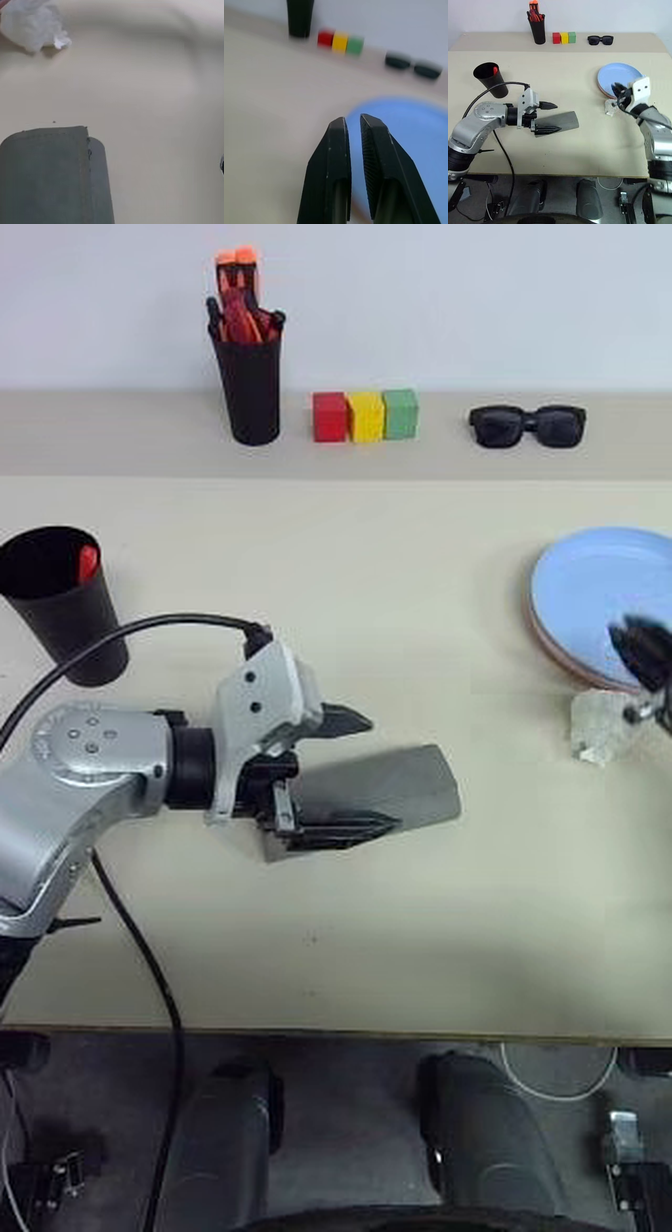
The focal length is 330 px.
Input: How far away from the viewer does the spot at (82, 73) sit, in meters?
Output: 0.277
Input: Can you tell how far the spot at (203, 101) is from the camera, in meters?
Output: 0.266
Input: How much distance separates the camera from the spot at (7, 205), in meters?
Output: 0.153
Input: Determine whether the spot at (142, 50) is located at a distance greater than 0.8m from the camera.
Output: No.
Input: Tell me the distance between the spot at (52, 152) and the spot at (37, 85). I need it in meters.
Output: 0.104
